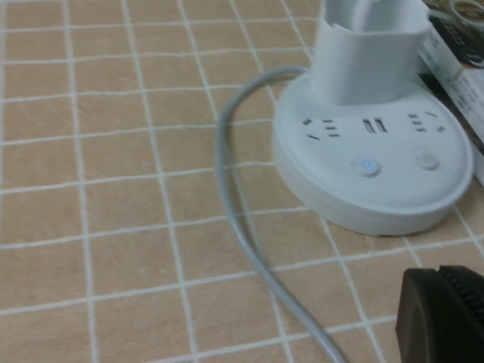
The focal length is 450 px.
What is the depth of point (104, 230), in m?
0.276
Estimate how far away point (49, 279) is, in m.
0.254
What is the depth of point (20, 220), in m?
0.274
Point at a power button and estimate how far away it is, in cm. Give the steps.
Pixel: (365, 165)
Edges: (353, 167), (380, 167)
Size in the image = 380 - 353 = 27 px
Real size ~ 1.8 cm
Distance = focal length * real size / size in the image = 450 * 1.8 / 27 = 30.0 cm
